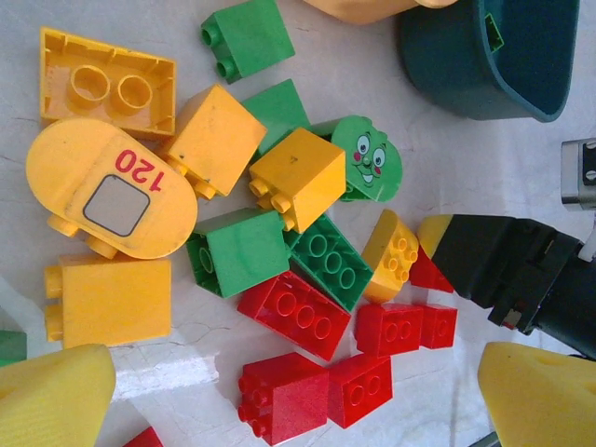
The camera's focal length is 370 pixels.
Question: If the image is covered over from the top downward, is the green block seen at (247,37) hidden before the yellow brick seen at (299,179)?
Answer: Yes.

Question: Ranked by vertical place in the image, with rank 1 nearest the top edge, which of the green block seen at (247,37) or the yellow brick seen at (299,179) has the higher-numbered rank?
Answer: The yellow brick.

